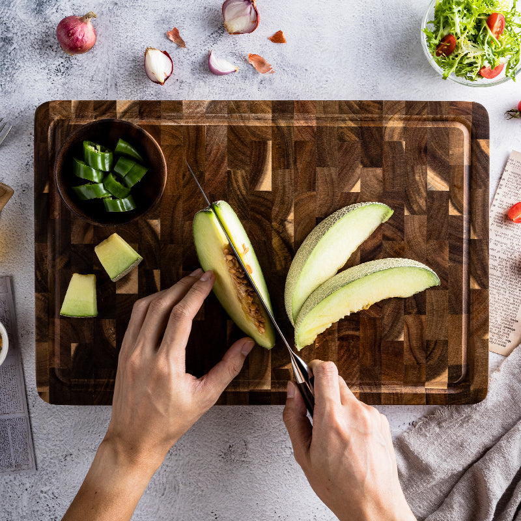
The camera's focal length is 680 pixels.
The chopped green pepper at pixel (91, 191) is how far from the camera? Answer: 24.7 inches
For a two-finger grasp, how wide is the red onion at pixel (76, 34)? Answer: 1.6 inches
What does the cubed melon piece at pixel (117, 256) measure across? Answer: 1.5 inches
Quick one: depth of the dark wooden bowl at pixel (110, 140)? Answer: 25.1 inches
